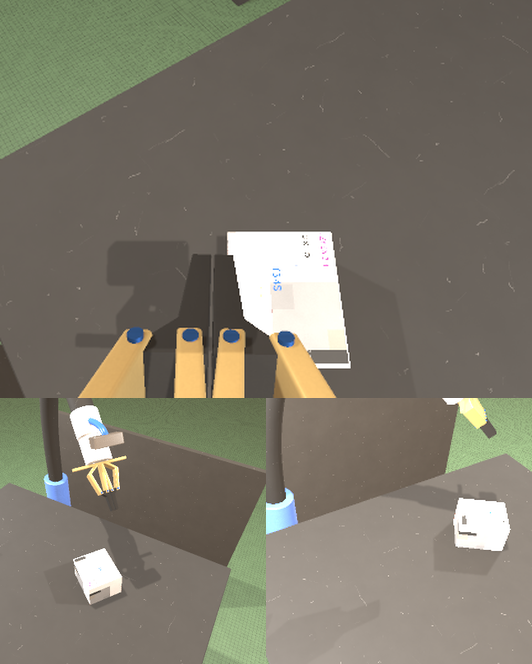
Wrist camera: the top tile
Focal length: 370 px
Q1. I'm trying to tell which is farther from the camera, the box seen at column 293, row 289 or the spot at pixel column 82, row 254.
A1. The spot at pixel column 82, row 254.

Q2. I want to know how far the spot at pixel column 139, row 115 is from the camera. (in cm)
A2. About 45.6 cm.

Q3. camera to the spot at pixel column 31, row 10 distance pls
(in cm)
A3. About 134.8 cm.

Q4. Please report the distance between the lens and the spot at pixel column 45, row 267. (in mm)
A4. About 371 mm.

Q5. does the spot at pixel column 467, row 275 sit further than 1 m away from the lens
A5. No.

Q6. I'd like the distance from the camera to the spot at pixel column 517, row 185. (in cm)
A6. About 47.3 cm.

